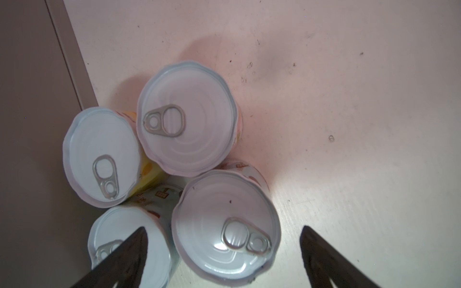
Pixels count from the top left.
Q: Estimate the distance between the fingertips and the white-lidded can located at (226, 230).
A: Around 0.7 in
